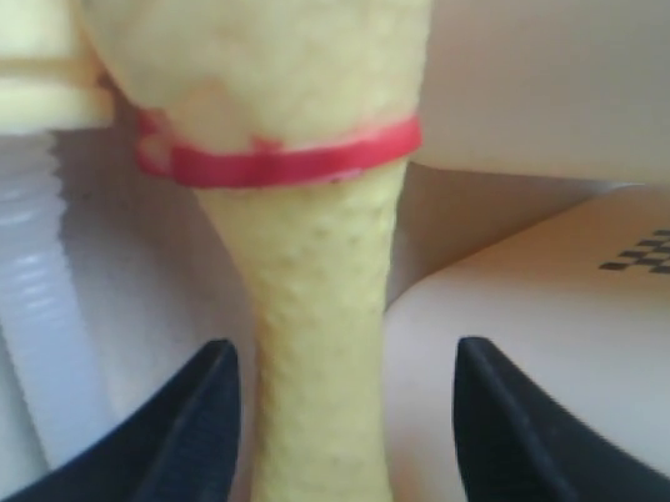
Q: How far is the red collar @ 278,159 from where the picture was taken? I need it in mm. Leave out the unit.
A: 88
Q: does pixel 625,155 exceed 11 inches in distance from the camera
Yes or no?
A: No.
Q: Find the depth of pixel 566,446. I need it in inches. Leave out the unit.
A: 3.1
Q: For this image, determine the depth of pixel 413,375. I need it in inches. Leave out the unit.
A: 6.2
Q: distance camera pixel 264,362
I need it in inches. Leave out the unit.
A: 4.6
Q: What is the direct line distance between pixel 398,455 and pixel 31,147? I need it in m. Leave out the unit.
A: 0.114
